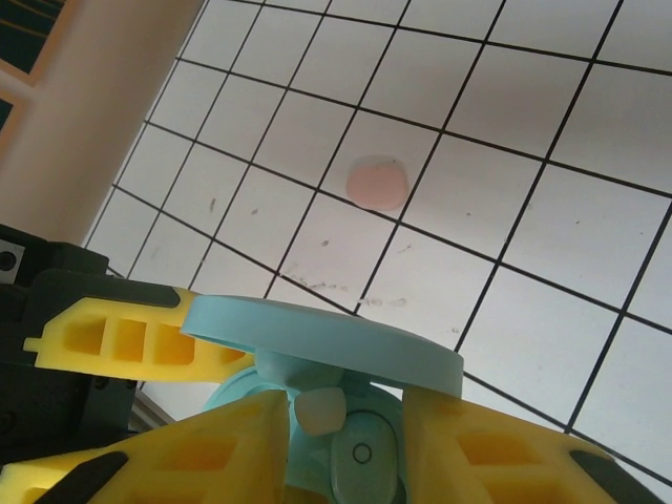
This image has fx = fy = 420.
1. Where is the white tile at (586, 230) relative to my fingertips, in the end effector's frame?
Right 8.1 in, then down 2.4 in, then forward 9.8 in
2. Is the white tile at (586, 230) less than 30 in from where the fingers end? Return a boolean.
True
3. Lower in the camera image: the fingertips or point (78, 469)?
Point (78, 469)
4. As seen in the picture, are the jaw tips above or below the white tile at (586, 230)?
Below
